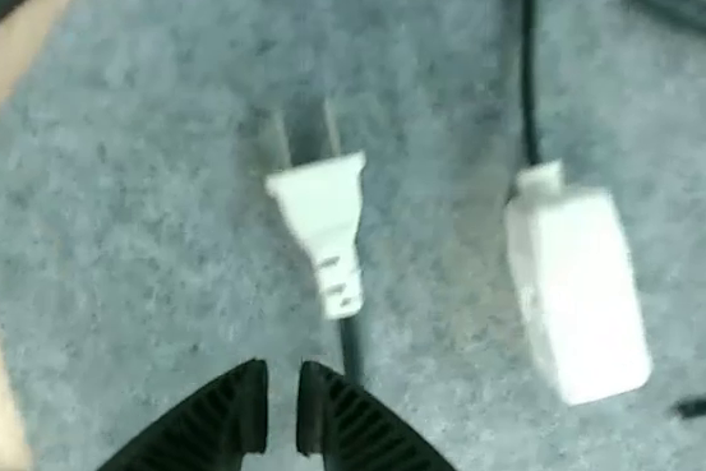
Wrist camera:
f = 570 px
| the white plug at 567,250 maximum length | 58 mm |
